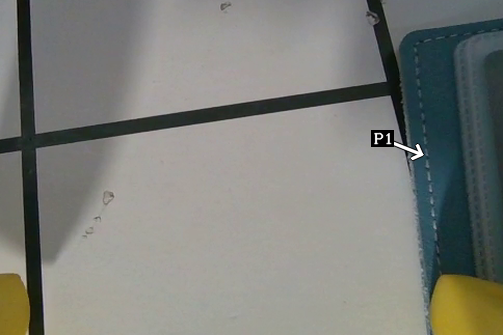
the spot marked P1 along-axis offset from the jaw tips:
0.019 m.
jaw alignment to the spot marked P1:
Right: 0.047 m / up: 0.027 m.
